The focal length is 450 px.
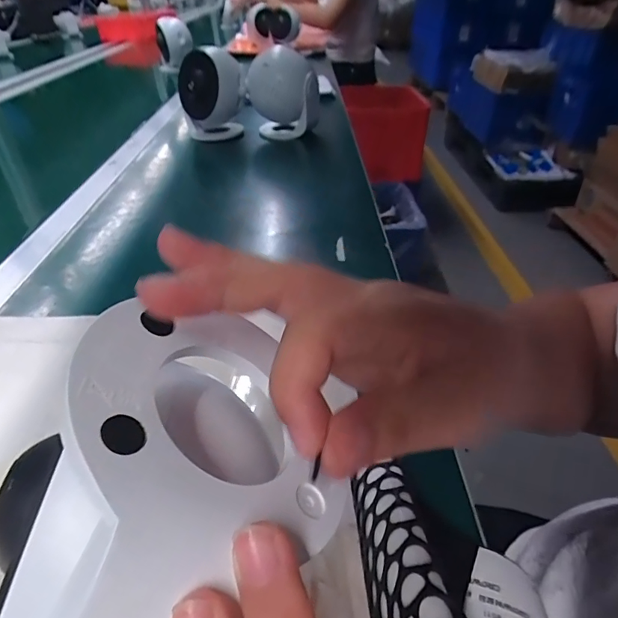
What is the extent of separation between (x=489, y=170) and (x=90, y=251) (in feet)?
7.719

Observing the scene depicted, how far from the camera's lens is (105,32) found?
1.727 meters

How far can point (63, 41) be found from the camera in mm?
1841

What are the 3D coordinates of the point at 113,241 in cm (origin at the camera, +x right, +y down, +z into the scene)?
(-20.8, -7.2, 48.2)

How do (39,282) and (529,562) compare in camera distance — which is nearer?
(529,562)

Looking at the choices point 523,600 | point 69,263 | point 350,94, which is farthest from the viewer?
point 350,94

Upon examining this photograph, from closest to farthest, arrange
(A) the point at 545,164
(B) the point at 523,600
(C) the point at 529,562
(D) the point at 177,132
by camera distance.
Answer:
(B) the point at 523,600
(C) the point at 529,562
(D) the point at 177,132
(A) the point at 545,164

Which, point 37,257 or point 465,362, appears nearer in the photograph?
point 465,362

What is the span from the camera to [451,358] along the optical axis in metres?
0.146

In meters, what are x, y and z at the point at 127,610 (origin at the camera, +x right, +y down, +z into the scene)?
(-0.040, 0.067, 0.100)

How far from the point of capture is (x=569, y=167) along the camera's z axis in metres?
2.259

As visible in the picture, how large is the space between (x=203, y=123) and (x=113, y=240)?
14.01 inches

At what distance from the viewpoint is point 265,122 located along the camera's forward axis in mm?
749

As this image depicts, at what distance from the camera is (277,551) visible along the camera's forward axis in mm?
106

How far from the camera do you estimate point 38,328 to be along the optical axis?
35.8cm

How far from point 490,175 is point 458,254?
879 millimetres

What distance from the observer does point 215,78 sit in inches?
27.34

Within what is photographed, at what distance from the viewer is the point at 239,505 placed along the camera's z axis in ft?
0.381

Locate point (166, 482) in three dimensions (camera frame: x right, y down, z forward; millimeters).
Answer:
(-34, 42, 109)

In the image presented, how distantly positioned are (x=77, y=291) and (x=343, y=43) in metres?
1.832

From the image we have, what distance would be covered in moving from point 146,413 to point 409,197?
1.652 m

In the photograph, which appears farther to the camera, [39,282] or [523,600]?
[39,282]

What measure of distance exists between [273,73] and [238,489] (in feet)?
2.297
